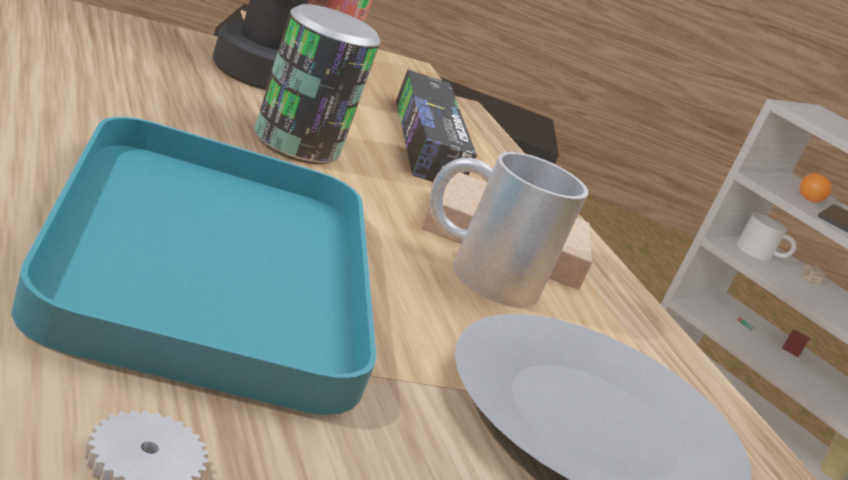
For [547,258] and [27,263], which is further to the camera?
[547,258]

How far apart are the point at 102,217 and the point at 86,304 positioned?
0.335ft

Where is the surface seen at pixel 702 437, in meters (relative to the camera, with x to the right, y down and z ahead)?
(0.172, 0.122, 0.653)

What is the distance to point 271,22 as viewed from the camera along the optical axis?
95.5cm

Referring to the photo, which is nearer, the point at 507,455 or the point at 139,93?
the point at 507,455

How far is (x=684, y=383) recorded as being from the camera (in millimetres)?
699

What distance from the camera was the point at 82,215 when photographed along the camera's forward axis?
63.9cm

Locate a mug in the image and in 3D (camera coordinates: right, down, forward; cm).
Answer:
(511, 225), at (6.0, -1.0, 72.3)

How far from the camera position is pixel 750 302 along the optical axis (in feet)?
11.769

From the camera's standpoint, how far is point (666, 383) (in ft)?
2.283

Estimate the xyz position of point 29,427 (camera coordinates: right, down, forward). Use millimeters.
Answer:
(-173, 82, 464)

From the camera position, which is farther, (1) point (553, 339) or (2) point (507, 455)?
(1) point (553, 339)

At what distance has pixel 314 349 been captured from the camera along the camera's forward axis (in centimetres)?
59.8

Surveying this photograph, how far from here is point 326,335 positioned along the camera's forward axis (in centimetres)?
61.6

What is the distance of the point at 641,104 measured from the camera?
12.585 ft

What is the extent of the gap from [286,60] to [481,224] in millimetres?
211

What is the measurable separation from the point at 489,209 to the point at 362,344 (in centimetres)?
17.4

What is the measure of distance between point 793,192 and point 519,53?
1683 mm

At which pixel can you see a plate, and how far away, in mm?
(593, 403), 656 mm
